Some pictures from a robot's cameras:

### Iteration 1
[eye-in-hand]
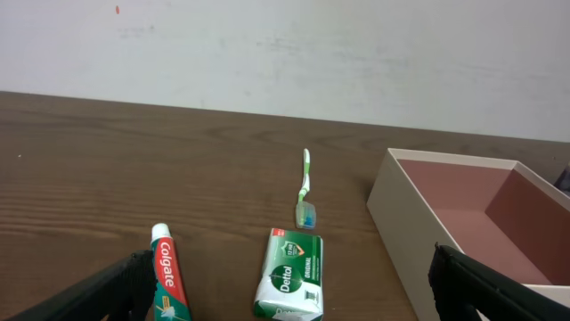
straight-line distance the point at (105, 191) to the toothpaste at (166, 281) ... 7.0 in
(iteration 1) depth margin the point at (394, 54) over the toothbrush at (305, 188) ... 6.6 in

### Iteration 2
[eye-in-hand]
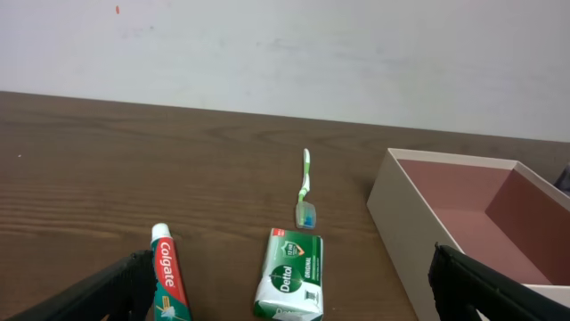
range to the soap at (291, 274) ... 10.1 in
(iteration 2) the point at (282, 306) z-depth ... 9.2 in
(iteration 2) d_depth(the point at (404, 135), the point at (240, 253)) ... 13.0 in
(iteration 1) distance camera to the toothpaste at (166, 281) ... 9.6 in
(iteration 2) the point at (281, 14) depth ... 20.4 in
